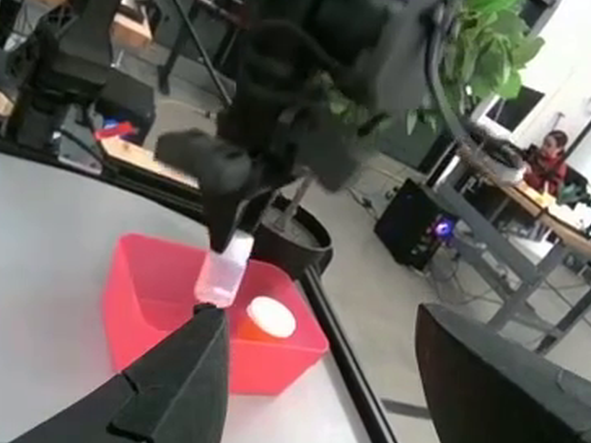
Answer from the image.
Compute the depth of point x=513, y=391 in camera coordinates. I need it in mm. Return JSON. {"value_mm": 70}
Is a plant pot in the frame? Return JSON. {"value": true}
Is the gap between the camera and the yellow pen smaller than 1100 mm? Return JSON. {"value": null}
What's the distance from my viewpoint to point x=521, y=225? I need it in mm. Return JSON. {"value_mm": 3547}
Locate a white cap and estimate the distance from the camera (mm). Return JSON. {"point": [269, 320], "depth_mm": 459}
